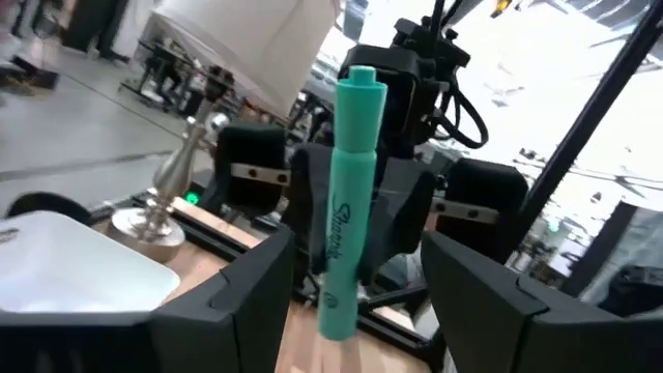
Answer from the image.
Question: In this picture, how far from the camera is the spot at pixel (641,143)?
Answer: Estimated at 351.2 centimeters.

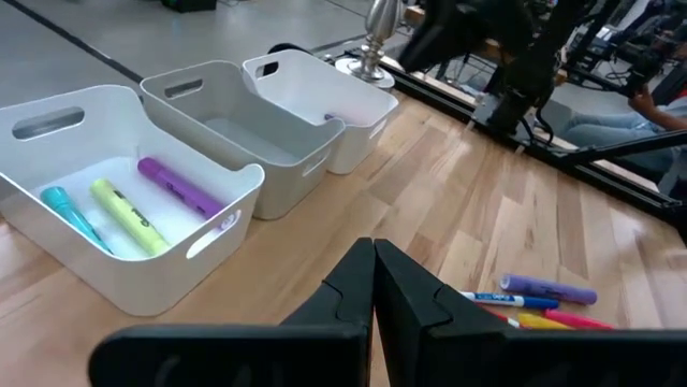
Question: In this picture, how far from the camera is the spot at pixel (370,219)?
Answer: Estimated at 41.9 centimeters.

